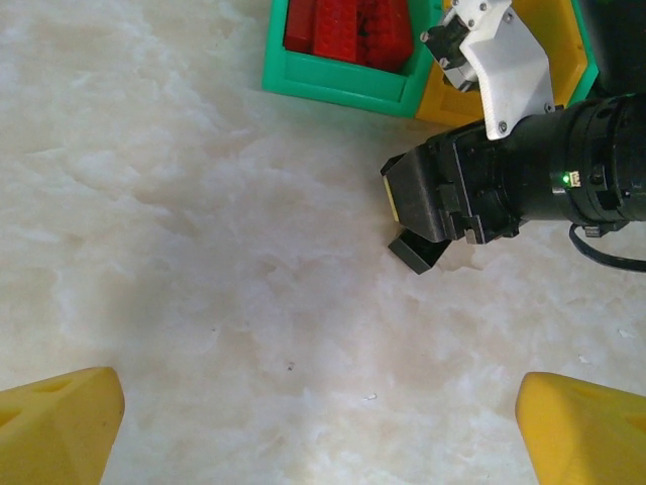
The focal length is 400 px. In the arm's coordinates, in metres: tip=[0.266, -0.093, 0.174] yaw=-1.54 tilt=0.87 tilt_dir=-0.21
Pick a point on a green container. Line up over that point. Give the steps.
Green container: at (333, 86)
Going straight down, the gripper lands at: (245, 399)
Offset right in the picture ~ 0.045 m
Offset up in the picture ~ 0.214 m
Picture right, in the arm's axes = (cos(yaw), sin(yaw)) = (cos(-1.54), sin(-1.54)) = (0.031, -1.000)
Picture up, in the arm's axes = (-sin(yaw), cos(yaw)) = (1.000, 0.031)
Move = offset right * picture right + offset up * picture up = 0.045 * (0.031, -1.000) + 0.214 * (1.000, 0.031) = (0.215, -0.038) m
New position = tip + move = (0.266, -0.093) + (0.215, -0.038) = (0.481, -0.131) m
Distance to move = sqrt(0.215**2 + (-0.038)**2) = 0.218 m
Lined up to begin with (within 0.02 m)? 0.218 >= 0.02, so no
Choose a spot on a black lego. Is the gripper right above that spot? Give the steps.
Black lego: at (416, 255)
Going straight down, the gripper lands at: (245, 399)
Offset right in the picture ~ 0.108 m
Offset up in the picture ~ 0.094 m
Picture right, in the arm's axes = (cos(yaw), sin(yaw)) = (cos(-1.54), sin(-1.54)) = (0.031, -1.000)
Picture up, in the arm's axes = (-sin(yaw), cos(yaw)) = (1.000, 0.031)
Move = offset right * picture right + offset up * picture up = 0.108 * (0.031, -1.000) + 0.094 * (1.000, 0.031) = (0.097, -0.105) m
New position = tip + move = (0.266, -0.093) + (0.097, -0.105) = (0.363, -0.198) m
Distance to move = sqrt(0.097**2 + (-0.105)**2) = 0.143 m
Lined up (within 0.02 m)? 0.143 >= 0.02, so no
